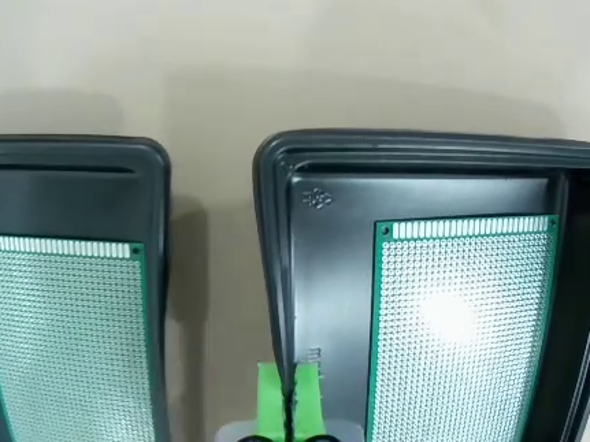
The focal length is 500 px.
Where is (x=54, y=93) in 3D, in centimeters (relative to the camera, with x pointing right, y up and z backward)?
(-8.2, 4.5, -15.4)

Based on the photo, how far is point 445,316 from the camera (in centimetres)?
17.1

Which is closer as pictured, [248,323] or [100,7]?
[100,7]

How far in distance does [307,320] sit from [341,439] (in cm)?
5.5

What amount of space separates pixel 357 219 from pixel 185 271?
0.06m

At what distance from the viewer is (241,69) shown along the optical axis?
6.29 inches

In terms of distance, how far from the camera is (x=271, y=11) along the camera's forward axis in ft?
0.51

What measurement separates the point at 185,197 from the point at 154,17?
0.06 m

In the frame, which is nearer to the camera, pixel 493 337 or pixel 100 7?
pixel 100 7

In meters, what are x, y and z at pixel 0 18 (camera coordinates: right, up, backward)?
(-0.103, 0.073, -0.145)

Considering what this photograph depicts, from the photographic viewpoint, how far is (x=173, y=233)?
0.17 metres

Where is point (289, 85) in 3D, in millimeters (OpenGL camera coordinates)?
(-2, 45, -163)

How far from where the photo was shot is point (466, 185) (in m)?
0.16

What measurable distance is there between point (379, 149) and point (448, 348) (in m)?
0.09

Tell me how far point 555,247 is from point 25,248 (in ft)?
0.62

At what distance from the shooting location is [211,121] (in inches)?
6.38

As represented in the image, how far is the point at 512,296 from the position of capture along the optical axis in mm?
172

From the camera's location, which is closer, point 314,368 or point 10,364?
point 314,368

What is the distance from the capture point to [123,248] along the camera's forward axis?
15.4 centimetres

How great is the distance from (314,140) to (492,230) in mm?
78

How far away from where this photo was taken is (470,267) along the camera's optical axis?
16.8 centimetres
